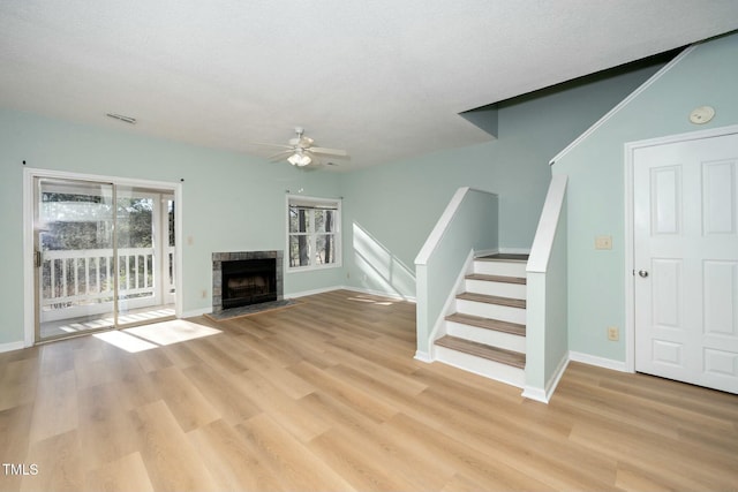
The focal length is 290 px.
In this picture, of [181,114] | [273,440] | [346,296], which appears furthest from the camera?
[346,296]

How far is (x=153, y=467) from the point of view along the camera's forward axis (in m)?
1.63

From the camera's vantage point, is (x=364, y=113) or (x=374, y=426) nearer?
(x=374, y=426)

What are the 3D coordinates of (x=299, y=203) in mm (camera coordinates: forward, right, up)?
(6250, -1515, 927)

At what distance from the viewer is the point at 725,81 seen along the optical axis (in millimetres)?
2277

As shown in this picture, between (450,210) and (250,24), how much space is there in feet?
8.18

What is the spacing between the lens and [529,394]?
2.32 metres

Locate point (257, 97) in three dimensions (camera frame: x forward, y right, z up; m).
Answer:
(3.09, -1.19, 1.60)

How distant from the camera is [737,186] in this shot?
2.27m

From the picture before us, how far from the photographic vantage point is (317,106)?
3.33m

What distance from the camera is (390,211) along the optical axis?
19.9 feet

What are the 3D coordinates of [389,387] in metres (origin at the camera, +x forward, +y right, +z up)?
(2.49, 0.17, -1.23)

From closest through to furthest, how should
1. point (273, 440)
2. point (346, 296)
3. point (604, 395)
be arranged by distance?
point (273, 440) < point (604, 395) < point (346, 296)

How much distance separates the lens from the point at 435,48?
2326mm

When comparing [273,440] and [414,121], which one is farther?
[414,121]

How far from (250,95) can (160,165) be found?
237cm

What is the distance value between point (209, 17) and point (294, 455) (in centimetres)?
289

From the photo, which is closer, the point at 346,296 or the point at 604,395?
the point at 604,395

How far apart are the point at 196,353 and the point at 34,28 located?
120 inches

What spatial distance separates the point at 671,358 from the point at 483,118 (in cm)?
346

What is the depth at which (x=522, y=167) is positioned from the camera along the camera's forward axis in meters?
4.38

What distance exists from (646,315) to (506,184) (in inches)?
98.9

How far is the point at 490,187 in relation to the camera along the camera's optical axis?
470 cm
